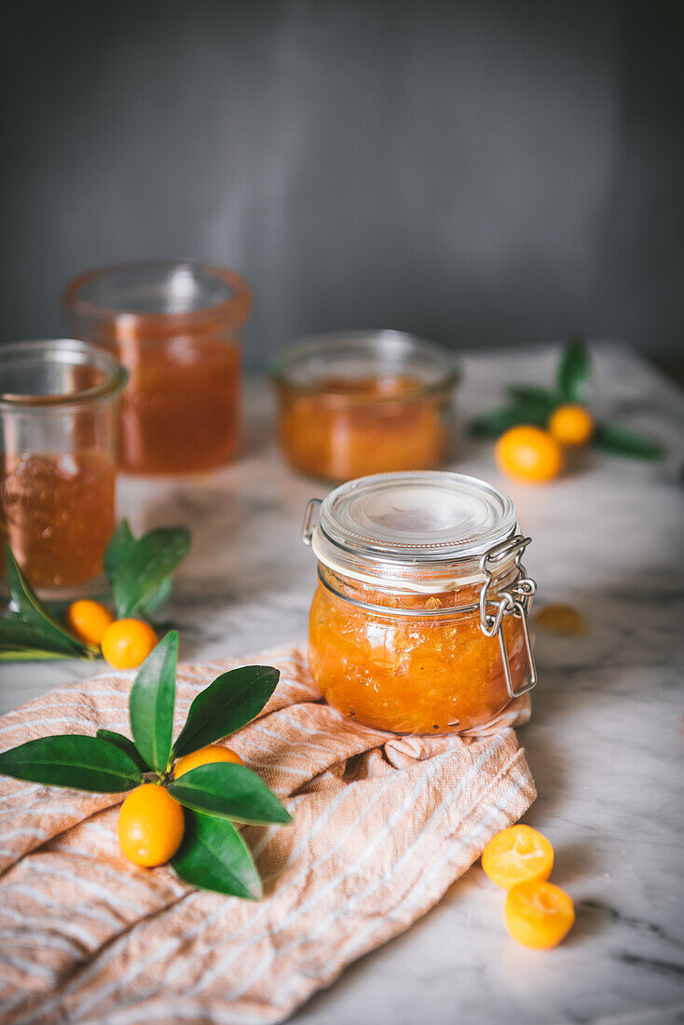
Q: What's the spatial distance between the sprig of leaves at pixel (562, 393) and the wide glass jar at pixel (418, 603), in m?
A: approx. 0.381 metres
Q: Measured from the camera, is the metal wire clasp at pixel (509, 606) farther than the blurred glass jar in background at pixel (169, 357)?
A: no
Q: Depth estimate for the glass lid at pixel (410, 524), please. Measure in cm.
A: approx. 61.9 centimetres
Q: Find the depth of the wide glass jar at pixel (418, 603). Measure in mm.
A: approx. 597 millimetres
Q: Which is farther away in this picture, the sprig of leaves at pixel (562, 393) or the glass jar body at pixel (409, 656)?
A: the sprig of leaves
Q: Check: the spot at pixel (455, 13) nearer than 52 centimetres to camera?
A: no
